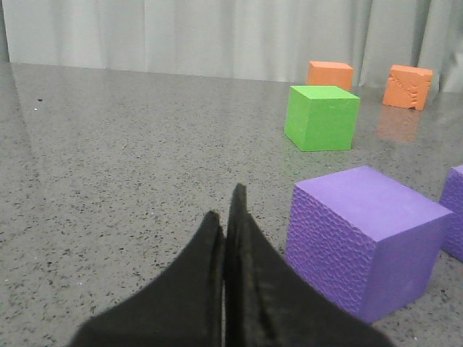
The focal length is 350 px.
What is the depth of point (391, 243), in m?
0.168
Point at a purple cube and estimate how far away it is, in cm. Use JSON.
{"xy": [365, 235], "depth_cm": 16.6}
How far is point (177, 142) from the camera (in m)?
0.405
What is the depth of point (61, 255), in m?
0.226
